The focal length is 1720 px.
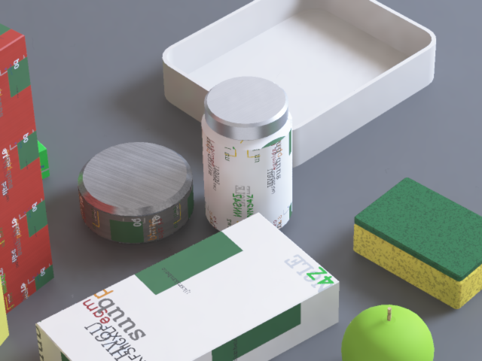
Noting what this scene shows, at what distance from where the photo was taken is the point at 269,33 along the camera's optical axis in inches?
57.61

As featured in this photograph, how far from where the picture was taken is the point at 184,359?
111.6 centimetres

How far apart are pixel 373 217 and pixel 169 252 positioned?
152mm

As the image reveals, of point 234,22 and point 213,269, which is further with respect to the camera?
point 234,22

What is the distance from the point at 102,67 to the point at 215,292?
1.101 feet

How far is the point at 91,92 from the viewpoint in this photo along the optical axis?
1408 millimetres

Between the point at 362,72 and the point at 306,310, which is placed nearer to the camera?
the point at 306,310

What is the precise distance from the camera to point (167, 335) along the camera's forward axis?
1.133 meters

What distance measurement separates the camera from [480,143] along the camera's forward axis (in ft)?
4.420

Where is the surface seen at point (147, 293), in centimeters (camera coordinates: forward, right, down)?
(116.5, -6.3, 7.7)

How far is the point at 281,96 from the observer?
1.219 m

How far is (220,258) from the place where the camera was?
119.1 cm

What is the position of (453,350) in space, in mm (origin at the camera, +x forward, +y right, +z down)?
(1174, 145, 116)

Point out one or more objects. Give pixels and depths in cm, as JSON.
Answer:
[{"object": "sponge", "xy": [423, 241], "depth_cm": 120.9}, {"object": "tray", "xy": [310, 60], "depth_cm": 143.2}]

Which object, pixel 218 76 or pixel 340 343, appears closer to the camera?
pixel 340 343

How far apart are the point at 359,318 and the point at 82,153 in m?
0.320

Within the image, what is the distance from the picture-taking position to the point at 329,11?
4.876 feet

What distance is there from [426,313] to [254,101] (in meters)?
0.192
